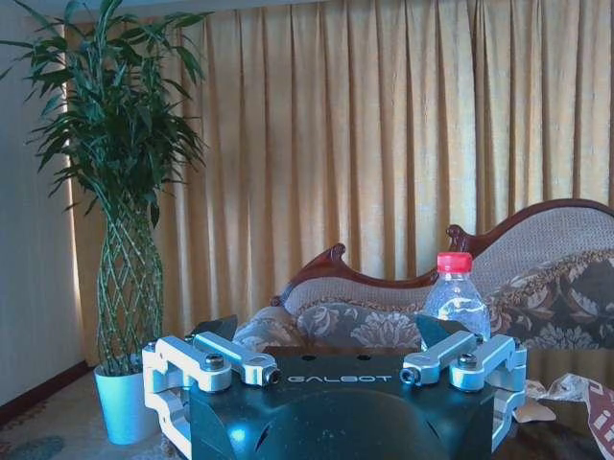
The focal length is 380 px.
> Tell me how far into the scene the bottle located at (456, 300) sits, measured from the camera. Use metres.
0.36 m.
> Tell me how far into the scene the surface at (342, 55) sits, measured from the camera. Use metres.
2.33 m.
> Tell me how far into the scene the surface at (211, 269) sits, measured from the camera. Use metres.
2.49 m.
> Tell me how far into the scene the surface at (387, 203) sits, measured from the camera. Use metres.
2.35 m.
